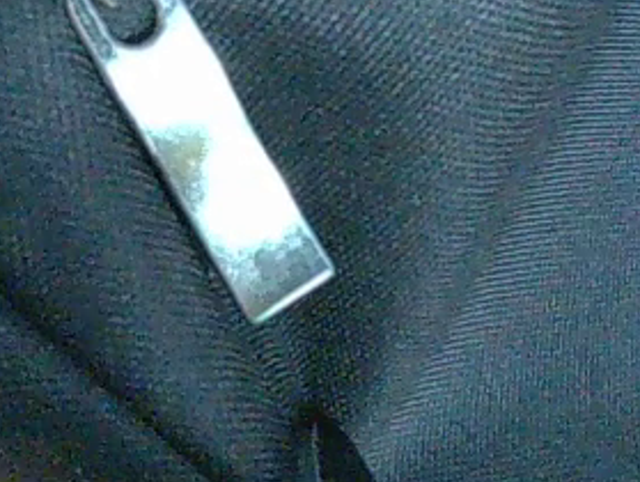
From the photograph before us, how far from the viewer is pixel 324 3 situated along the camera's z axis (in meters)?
0.11

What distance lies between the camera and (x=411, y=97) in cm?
11.6

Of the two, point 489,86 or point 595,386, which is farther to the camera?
point 595,386

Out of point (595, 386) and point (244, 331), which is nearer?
point (244, 331)

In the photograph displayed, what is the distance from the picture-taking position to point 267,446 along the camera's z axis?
0.10 meters

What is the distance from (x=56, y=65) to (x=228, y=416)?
4.2cm

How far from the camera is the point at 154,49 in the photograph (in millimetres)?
103

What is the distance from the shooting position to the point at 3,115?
0.302 ft

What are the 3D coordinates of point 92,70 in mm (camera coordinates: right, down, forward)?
(-25, -19, 97)

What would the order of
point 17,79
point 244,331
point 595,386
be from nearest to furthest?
point 17,79, point 244,331, point 595,386

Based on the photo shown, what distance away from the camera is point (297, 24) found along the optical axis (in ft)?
0.36

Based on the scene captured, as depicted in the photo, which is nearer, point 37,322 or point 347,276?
point 37,322

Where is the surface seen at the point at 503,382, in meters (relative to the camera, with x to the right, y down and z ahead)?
(0.029, 0.022, 0.147)

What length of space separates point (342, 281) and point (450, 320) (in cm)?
2.2

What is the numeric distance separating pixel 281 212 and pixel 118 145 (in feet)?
0.08

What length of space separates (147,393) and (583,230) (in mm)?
82

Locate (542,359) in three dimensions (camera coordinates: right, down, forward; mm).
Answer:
(36, 19, 150)

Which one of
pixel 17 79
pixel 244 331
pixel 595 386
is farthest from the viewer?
pixel 595 386

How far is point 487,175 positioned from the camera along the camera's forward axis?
0.417ft

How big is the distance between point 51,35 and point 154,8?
0.047 ft

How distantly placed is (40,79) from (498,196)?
0.225 feet

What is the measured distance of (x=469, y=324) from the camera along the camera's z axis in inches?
5.46

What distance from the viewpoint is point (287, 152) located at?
11.4 centimetres
